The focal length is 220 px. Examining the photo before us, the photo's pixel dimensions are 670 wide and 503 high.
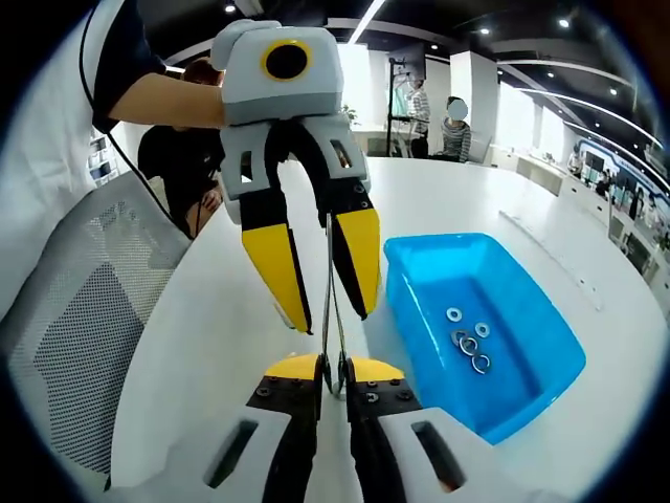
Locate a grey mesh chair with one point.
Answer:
(73, 347)

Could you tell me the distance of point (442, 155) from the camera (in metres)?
1.852

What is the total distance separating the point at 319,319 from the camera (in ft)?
0.601

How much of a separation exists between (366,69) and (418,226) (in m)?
4.037

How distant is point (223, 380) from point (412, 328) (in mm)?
144

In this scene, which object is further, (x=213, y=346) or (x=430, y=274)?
(x=430, y=274)

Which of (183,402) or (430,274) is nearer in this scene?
(183,402)

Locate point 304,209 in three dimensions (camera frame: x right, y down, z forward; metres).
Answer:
(-0.056, -0.082, 0.366)

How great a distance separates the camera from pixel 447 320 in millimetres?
171

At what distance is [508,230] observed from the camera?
306 millimetres

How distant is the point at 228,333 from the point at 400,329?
5.72 inches

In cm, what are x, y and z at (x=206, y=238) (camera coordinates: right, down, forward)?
(-20.2, -3.0, 30.2)

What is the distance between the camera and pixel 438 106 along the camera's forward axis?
3.090 meters

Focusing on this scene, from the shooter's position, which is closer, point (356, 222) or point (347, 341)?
point (356, 222)

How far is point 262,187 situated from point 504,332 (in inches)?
8.67

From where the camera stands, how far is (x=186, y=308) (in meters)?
0.188

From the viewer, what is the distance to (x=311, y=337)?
0.168 m

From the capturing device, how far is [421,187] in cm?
46.0
